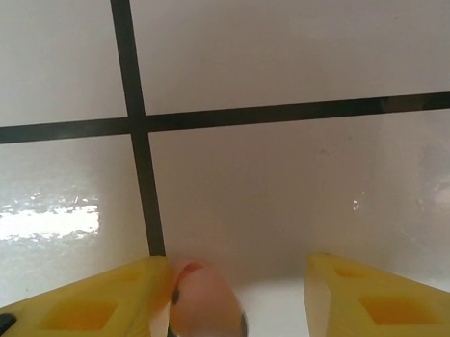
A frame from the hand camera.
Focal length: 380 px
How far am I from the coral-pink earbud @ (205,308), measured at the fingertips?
approx 1.2 cm
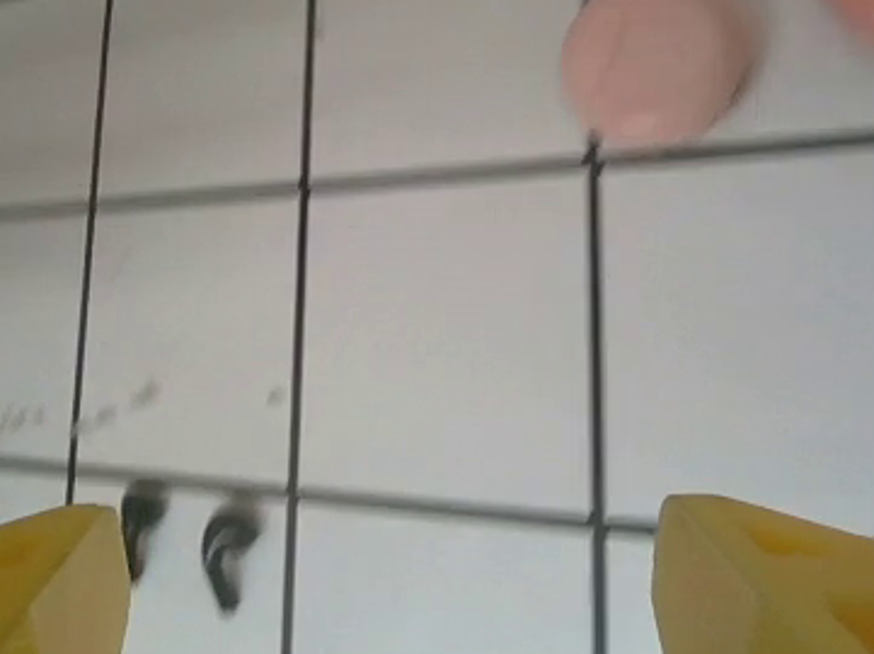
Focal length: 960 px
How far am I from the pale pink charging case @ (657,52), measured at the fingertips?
approx 19.0 cm
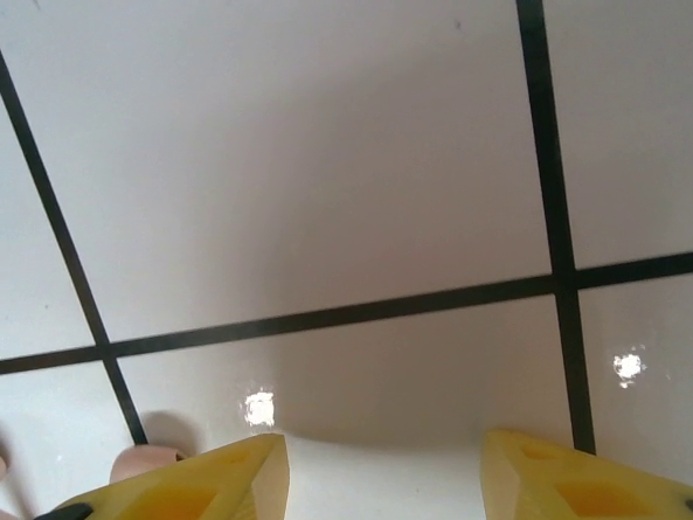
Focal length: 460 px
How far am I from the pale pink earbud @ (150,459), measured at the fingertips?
approx 5.3 cm
